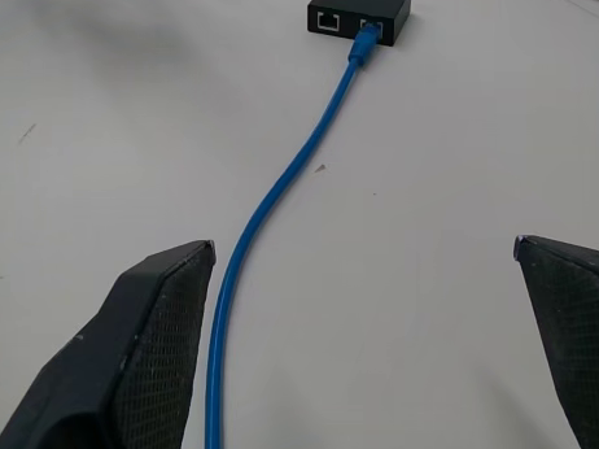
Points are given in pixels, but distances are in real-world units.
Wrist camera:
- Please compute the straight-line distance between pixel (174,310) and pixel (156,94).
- 21.8 cm
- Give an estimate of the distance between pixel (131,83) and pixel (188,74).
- 3.1 cm
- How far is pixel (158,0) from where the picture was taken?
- 34.2 cm
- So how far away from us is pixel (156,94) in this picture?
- 27.2 cm
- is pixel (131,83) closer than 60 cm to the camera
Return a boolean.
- True
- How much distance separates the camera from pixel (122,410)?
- 6.1 cm
